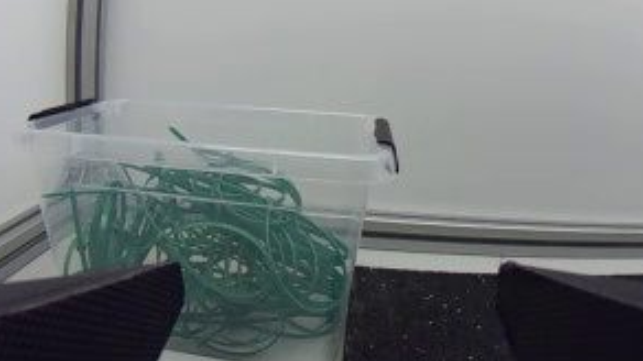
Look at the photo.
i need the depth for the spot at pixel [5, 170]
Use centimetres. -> About 48.2 centimetres
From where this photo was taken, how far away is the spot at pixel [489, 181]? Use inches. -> About 24.6 inches
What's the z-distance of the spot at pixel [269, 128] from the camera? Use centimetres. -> About 48.3 centimetres
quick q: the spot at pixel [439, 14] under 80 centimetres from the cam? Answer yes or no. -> Yes
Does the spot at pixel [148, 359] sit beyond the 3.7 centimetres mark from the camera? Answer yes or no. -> Yes
